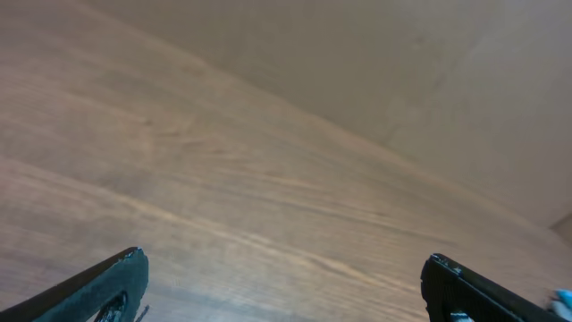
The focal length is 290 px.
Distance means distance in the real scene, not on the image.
The distance separating point [54, 80] and point [308, 92] is roughly 0.42 metres.
Point [522, 60] appears at a camera distance of 0.58 metres.
Between point [533, 263] and point [488, 266], the one closer to the camera is point [488, 266].
Depth comparison of point [235, 79] and point [89, 150]: the farther is point [235, 79].
From point [533, 263] to point [522, 60] it is 0.42 metres.
As the crow flies, point [235, 79] to point [488, 266] is 0.57 metres.
